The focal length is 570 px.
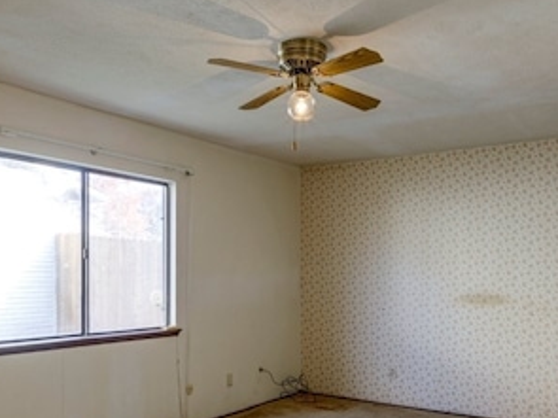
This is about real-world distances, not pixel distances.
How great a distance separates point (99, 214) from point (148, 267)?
2.04ft

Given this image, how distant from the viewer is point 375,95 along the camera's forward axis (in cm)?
371

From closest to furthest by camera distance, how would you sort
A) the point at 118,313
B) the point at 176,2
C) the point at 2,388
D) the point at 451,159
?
the point at 176,2 → the point at 2,388 → the point at 118,313 → the point at 451,159

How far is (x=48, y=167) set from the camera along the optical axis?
3.99 metres

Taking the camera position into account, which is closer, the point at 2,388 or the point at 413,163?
the point at 2,388

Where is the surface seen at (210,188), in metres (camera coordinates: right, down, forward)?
(-0.59, -0.16, 5.14)

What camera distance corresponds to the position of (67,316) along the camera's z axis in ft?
13.1

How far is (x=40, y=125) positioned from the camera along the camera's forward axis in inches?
152

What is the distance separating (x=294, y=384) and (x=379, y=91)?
3508 mm

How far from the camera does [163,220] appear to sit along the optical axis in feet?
15.6

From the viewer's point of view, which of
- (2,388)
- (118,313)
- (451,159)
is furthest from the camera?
(451,159)

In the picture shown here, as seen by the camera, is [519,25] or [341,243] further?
[341,243]

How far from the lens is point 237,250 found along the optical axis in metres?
5.39

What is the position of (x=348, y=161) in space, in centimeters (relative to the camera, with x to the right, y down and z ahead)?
(73, -46, 593)

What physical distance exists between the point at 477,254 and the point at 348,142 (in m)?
1.55

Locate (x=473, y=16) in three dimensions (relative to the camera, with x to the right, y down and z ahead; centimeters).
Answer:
(86, -84, 258)

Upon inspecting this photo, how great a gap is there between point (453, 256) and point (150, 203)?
275 centimetres

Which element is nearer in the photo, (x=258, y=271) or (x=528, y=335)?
(x=528, y=335)

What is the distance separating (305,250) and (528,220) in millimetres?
2325

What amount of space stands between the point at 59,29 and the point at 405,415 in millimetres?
4126

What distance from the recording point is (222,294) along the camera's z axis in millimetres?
5173

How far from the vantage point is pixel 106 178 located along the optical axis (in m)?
4.37

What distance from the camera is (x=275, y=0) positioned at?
8.14ft
